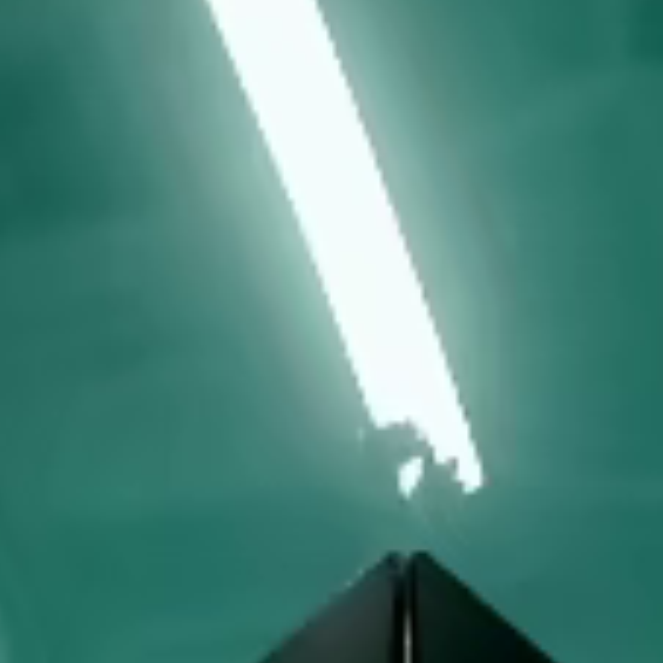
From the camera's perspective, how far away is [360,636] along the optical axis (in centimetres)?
16.4

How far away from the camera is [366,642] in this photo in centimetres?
16.2

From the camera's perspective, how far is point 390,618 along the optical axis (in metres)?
0.171

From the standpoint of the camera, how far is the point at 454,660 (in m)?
0.156

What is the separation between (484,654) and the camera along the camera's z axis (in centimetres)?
15.6
